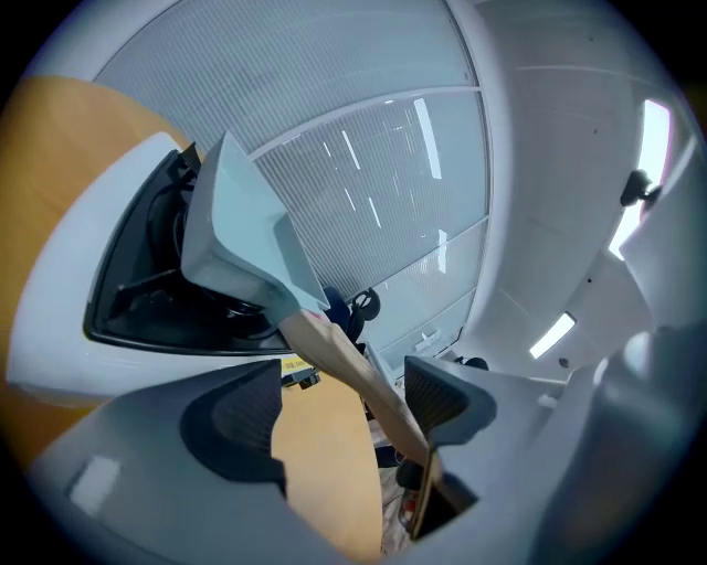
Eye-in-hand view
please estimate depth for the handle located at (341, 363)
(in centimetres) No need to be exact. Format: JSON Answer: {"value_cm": 9}
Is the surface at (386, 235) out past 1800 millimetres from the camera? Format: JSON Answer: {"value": false}
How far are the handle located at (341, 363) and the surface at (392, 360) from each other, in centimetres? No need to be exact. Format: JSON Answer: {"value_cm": 260}
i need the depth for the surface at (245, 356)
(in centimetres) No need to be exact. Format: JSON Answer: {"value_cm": 10}
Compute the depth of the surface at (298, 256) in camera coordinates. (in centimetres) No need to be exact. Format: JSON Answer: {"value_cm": 23}
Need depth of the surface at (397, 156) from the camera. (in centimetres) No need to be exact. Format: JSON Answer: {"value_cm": 77}
